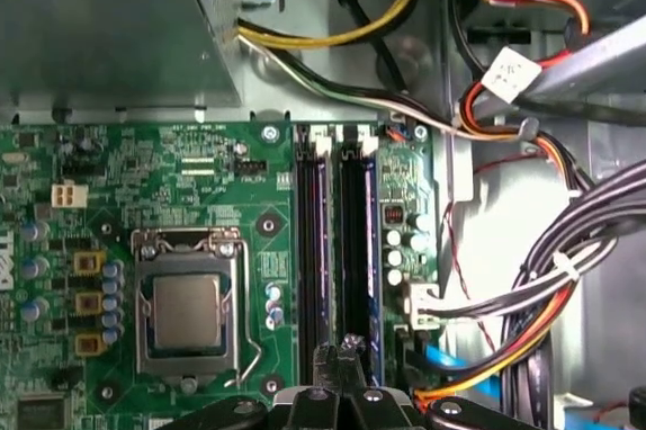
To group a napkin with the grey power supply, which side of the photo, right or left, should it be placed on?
left

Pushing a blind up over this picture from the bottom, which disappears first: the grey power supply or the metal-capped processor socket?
the metal-capped processor socket

